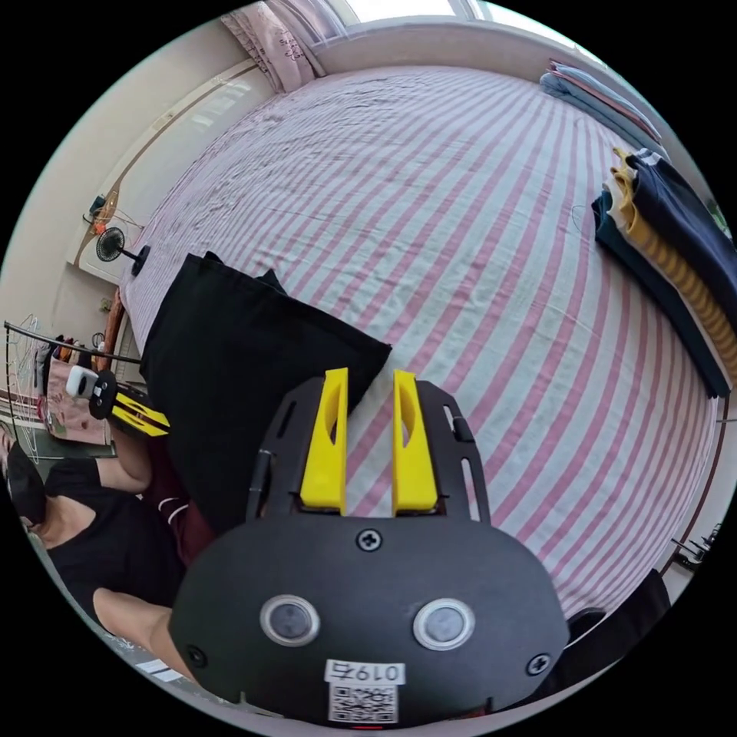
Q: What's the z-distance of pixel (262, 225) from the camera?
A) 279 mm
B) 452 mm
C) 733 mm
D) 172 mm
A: B
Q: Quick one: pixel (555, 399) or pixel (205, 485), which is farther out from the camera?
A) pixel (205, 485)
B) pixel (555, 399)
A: A
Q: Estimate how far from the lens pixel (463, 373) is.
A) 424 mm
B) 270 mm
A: B
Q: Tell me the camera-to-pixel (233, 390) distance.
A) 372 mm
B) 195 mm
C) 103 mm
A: A
